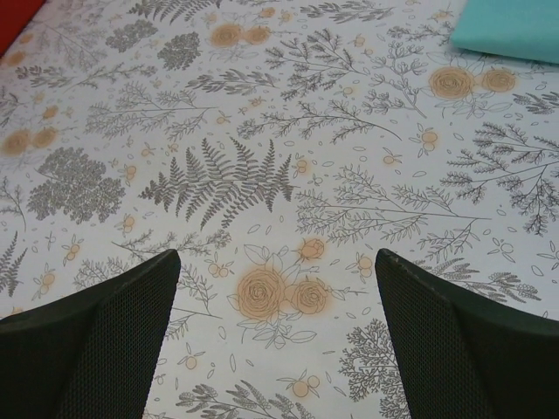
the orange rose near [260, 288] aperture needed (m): 0.04
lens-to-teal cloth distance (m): 0.30
